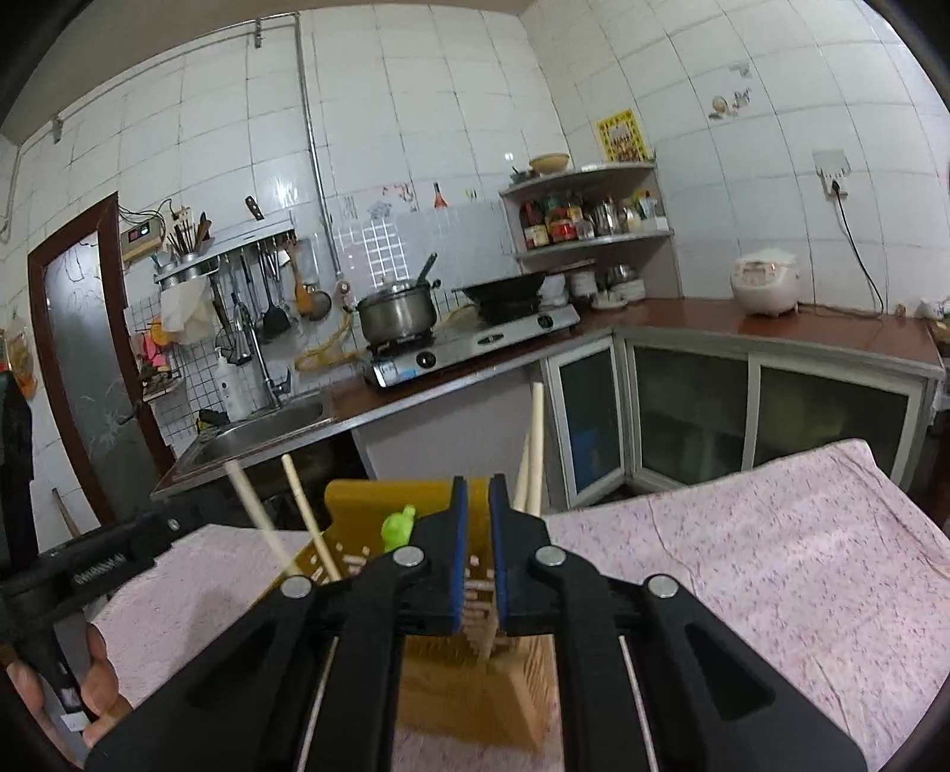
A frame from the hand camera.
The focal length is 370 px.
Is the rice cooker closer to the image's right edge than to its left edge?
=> yes
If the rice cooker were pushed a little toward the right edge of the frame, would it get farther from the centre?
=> yes
